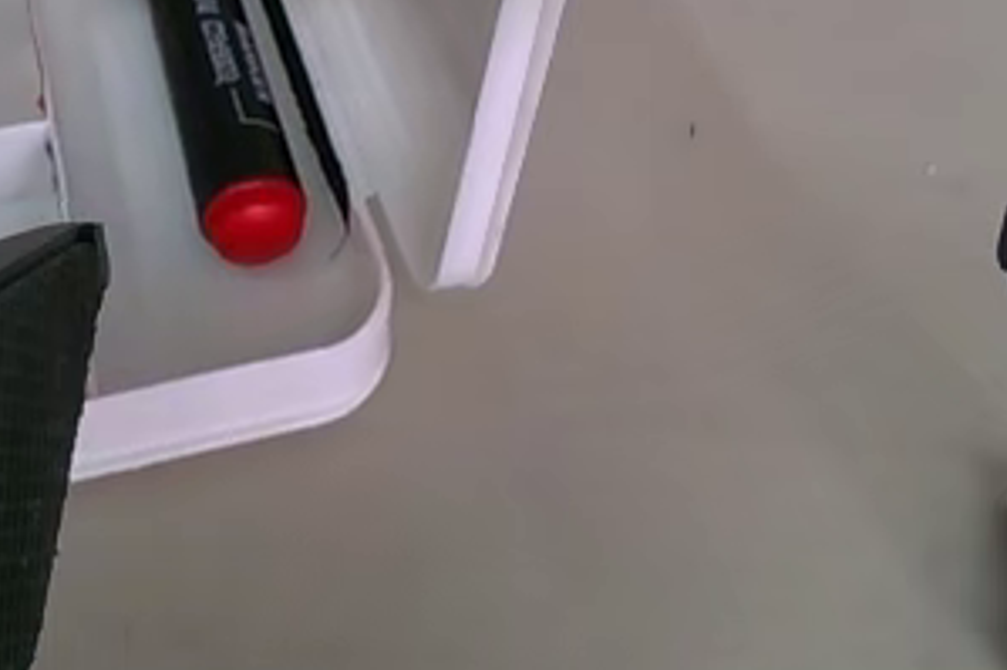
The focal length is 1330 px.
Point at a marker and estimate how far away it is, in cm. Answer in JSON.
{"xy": [247, 190], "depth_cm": 22.0}
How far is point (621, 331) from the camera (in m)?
0.231
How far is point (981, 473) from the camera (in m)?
0.216
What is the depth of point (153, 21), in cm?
27.3
